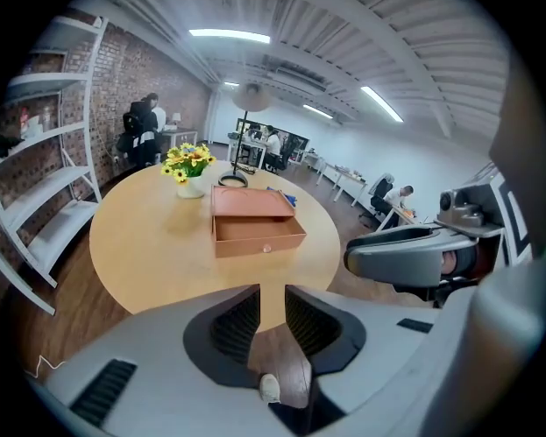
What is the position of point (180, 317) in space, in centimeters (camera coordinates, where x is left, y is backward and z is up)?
(4.7, -5.1, -5.1)

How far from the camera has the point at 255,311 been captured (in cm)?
9.7

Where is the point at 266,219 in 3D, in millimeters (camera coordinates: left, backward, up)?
(21, -458, -3)

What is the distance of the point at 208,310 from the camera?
6.2 cm

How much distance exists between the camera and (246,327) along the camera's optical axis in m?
0.084

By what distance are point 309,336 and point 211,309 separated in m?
0.070

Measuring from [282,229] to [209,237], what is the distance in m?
0.230

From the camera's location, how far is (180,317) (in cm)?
5.1

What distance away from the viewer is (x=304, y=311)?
80mm

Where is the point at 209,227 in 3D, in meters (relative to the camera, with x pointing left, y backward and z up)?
(0.193, -0.382, -0.027)

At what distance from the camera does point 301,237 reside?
37.6cm

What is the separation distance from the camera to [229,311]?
0.213ft

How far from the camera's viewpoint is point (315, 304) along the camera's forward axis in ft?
0.234

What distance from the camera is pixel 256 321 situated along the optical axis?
98mm

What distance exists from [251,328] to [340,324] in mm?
76
